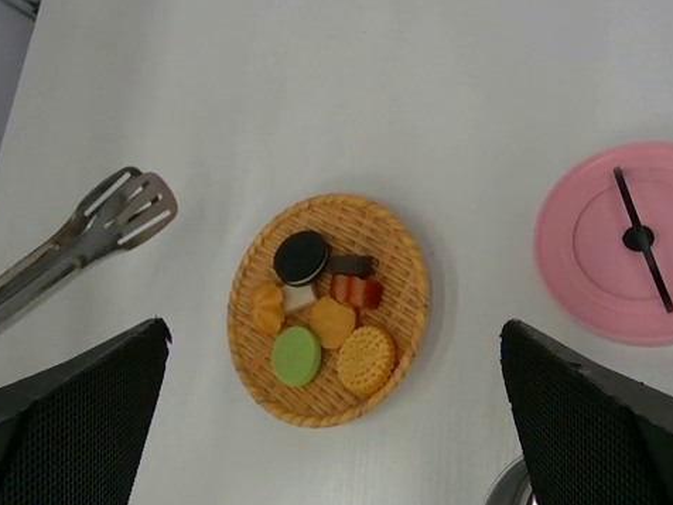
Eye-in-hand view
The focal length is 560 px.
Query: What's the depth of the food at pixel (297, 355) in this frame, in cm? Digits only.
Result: 41.7
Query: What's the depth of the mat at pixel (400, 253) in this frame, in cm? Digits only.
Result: 40.1
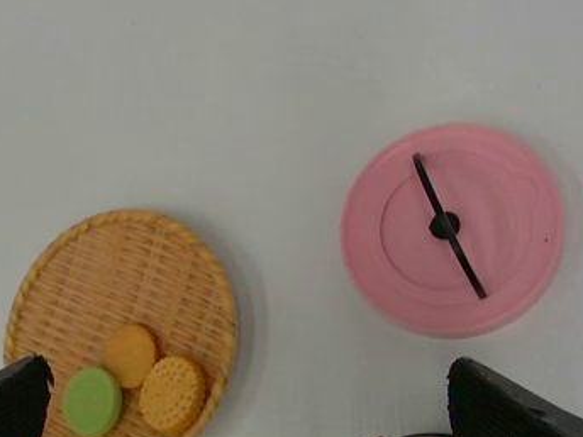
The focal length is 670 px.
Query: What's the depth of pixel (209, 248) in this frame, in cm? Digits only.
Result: 42.0
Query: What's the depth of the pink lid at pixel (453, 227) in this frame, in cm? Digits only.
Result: 38.0
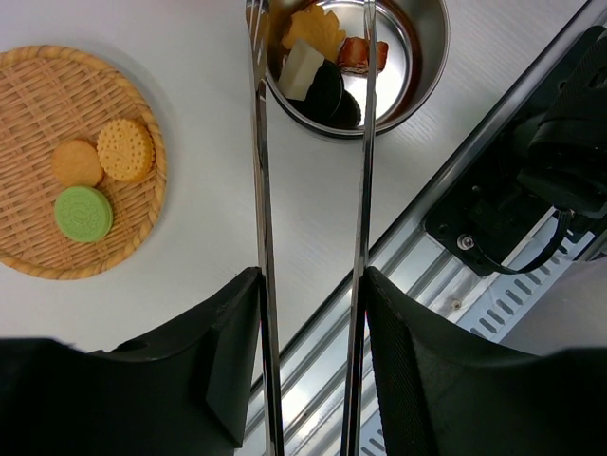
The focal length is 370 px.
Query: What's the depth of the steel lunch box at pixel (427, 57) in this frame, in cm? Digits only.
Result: 26.1
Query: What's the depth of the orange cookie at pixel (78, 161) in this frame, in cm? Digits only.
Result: 28.6
